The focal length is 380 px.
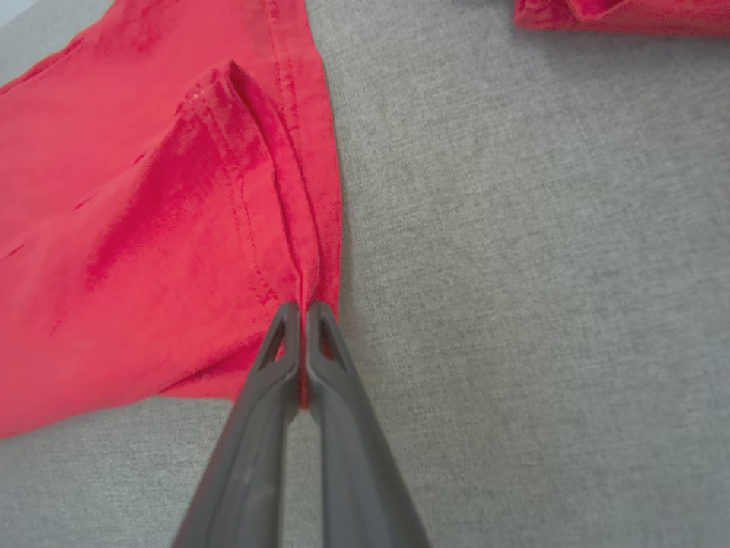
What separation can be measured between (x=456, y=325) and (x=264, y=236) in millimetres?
68

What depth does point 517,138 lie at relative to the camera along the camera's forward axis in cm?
12.6

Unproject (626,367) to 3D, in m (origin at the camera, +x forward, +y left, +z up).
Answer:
(0.112, -0.072, -0.026)

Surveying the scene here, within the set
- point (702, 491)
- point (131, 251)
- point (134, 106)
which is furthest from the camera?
point (134, 106)

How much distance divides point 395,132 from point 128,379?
133 millimetres

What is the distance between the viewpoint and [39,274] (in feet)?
0.47

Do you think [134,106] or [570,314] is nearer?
[570,314]

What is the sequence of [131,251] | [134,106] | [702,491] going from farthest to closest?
[134,106], [131,251], [702,491]

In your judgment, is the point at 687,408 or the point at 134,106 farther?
the point at 134,106

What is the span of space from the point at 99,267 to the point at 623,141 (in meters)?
0.19

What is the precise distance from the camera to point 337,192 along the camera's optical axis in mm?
130

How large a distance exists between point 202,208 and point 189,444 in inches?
3.45

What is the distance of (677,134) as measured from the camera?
4.64 inches

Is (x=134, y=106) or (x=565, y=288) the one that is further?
(x=134, y=106)

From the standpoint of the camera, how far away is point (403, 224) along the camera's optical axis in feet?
0.42

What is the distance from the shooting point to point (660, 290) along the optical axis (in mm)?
112

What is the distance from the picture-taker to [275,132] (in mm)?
131

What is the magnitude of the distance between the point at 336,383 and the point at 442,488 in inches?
2.73

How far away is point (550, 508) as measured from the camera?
0.11 metres

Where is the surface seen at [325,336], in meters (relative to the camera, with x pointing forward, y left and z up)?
(0.087, 0.009, -0.015)

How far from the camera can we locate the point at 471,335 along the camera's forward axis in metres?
0.12

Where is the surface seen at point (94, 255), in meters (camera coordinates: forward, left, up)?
(0.136, 0.107, 0.007)

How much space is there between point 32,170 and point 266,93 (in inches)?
5.24
